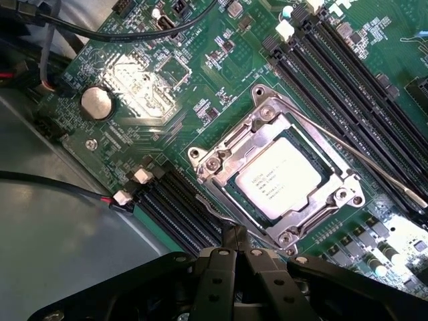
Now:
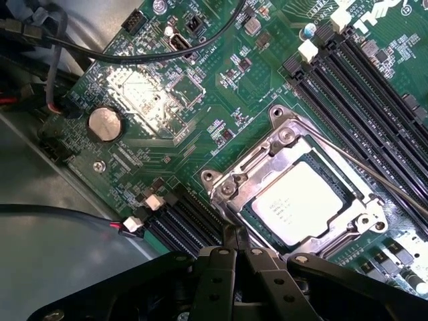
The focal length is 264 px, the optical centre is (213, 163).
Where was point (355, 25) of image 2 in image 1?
[330, 8]
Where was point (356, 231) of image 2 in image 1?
[334, 205]
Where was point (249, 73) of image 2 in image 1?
[232, 55]
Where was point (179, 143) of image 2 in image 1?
[167, 121]
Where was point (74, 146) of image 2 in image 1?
[67, 125]
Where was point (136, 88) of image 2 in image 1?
[126, 69]
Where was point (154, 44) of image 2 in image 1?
[143, 27]
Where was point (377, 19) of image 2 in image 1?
[351, 3]
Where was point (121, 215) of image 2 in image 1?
[112, 192]
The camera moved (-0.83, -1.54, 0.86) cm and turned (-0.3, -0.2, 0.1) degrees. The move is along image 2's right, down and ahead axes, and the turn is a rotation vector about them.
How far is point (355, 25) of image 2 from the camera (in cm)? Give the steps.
Same point in image 1: (330, 8)
Lens distortion: small
Corrected for the turn = (330, 8) rotated by (0.3, 0.2, -0.1) degrees = (331, 6)
Disparity in x = 331 - 355 = -24 px
Pixels from centre = 331 - 213 = 118 px
Depth = (focal length · move right - pixels from centre · move ahead) / disparity = (264 · (-0.83) - 118 · 0.86) / (-24) = (-219.12 - 101.48) / (-24) = -320.6 / (-24) = 13.4 cm
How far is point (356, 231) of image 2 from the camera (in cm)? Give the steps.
Same point in image 1: (334, 205)
Lens distortion: small
Corrected for the turn = (334, 205) rotated by (0.3, 0.2, -0.1) degrees = (335, 203)
Disparity in y = 203 - 231 = -28 px
Pixels from centre = 203 - 163 = 40 px
Depth = (focal length · move down - pixels from centre · move ahead) / disparity = (264 · (-1.54) - 40 · 0.86) / (-28) = (-406.56 - 34.4) / (-28) = -440.96 / (-28) = 15.7 cm
